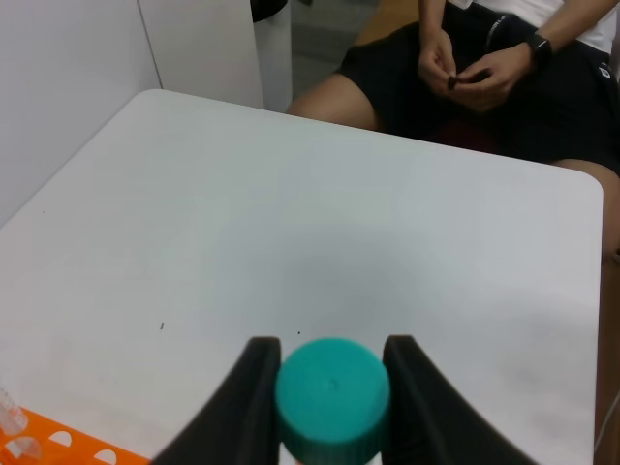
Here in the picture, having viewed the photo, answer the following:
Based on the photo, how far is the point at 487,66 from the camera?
0.838 m

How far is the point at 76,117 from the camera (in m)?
0.659

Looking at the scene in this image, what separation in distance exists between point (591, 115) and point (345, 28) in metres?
1.564

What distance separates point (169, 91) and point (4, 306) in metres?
0.362

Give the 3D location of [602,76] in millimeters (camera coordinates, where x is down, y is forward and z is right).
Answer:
(-248, 920, 444)

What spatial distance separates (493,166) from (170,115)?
39.6cm

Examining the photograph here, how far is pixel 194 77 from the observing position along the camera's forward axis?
0.893 metres

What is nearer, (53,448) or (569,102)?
(53,448)

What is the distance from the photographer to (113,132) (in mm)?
710

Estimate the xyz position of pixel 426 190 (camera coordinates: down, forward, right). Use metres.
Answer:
(-0.050, 0.640, 0.121)

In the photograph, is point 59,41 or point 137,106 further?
point 137,106

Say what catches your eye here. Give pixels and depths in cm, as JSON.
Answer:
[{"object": "teal cap", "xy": [333, 396], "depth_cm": 9.5}, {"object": "seated person", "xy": [465, 77], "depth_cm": 85.2}]

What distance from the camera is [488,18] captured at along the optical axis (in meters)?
0.993

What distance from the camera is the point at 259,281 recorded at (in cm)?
54.9

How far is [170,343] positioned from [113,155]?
278 millimetres

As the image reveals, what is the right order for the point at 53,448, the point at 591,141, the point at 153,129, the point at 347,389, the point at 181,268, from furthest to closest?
the point at 591,141 → the point at 153,129 → the point at 181,268 → the point at 53,448 → the point at 347,389

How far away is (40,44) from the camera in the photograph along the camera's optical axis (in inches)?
22.76

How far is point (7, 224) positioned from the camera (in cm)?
59.9
